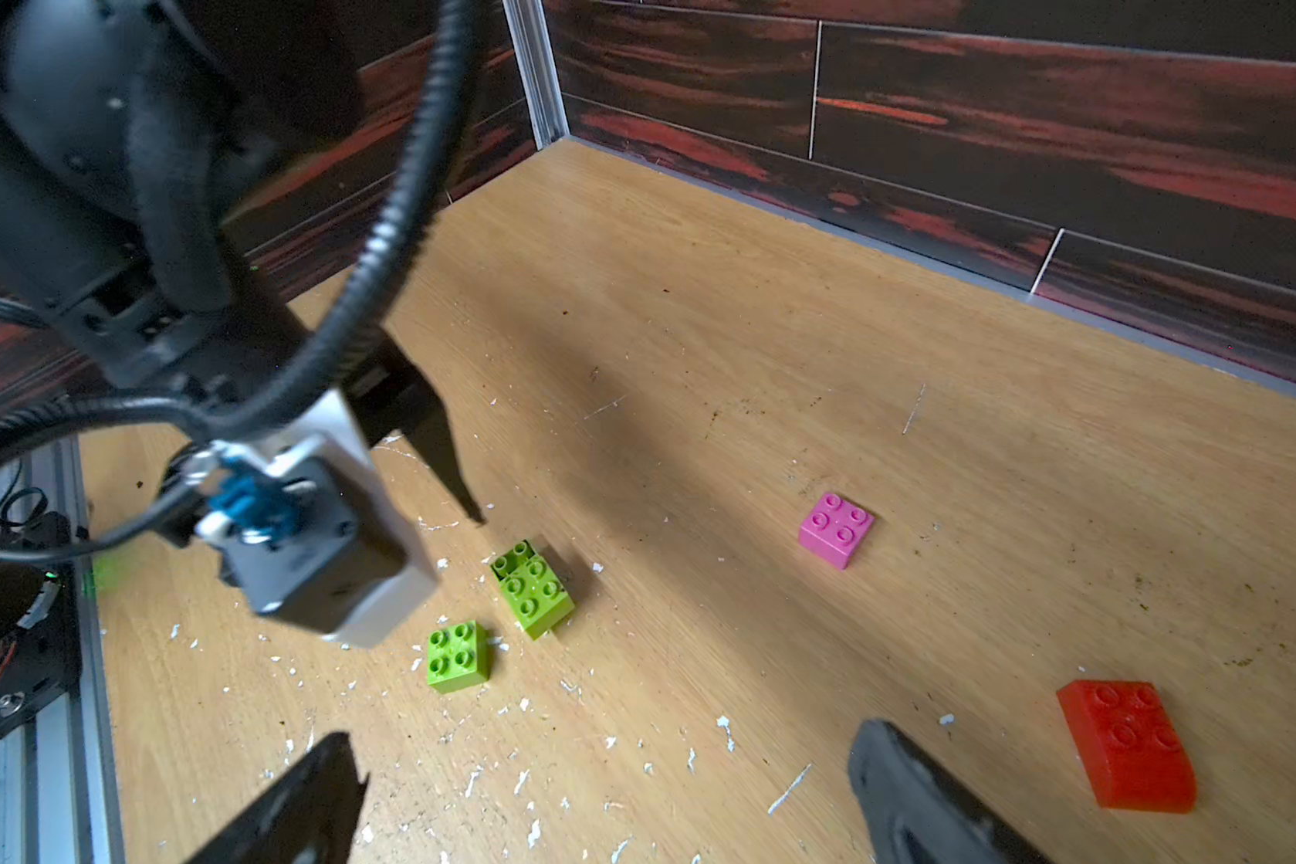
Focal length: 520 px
Can you tell me if the lime green lego brick at (456, 648) is too wide for a gripper that opens to 6.4cm? Yes or no?
Answer: no
Image-space vertical direction needed to move the pink studded plastic brick at (837, 526) onto the red studded plastic brick at (1130, 747): up or down?
Answer: down
From the camera's view, does the red studded plastic brick at (1130, 747) sit to the right or to the left of the lime green lego brick at (456, 648)?
Answer: right
Horizontally in the photo, is the path from the red studded plastic brick at (1130, 747) to the pink studded plastic brick at (837, 526) to the right or to the left?
Answer: left
